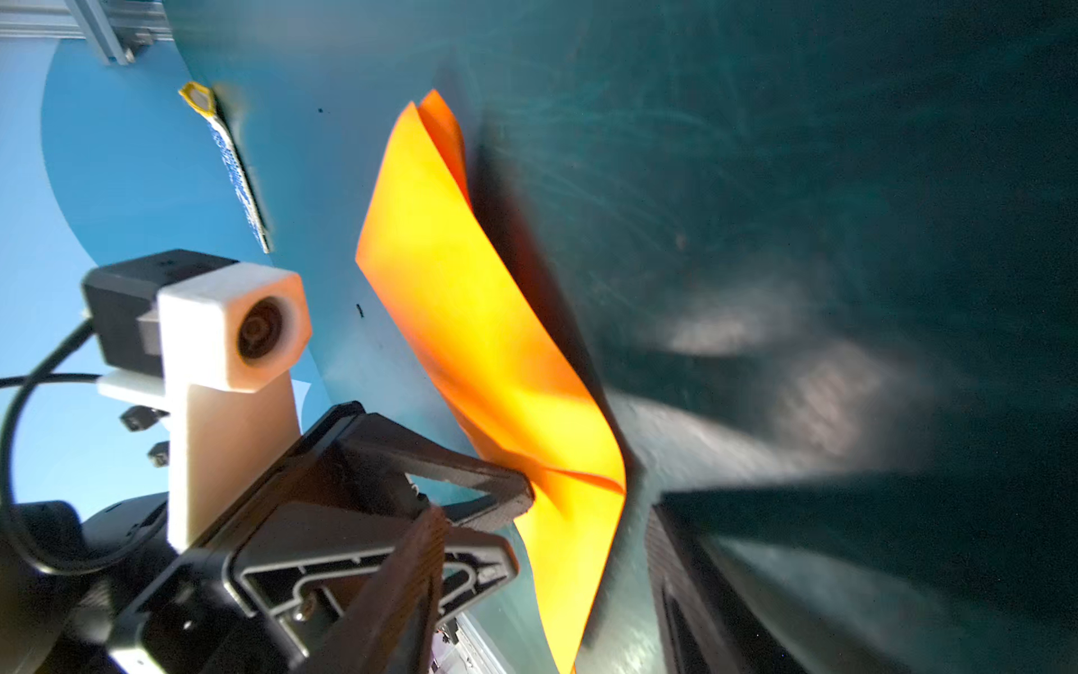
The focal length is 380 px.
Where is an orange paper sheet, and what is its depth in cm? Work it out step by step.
Location: (522, 403)
Edges: (386, 148), (599, 579)
Size in pixels = √((599 - 386)² + (579 - 148)²) = 481 px
Actual size ≈ 14.1 cm
Distance = focal length · actual size / size in pixels = 380 · 14.1 / 481 = 11.1 cm
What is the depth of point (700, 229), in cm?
6.0
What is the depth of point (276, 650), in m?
0.122
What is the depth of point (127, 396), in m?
0.115
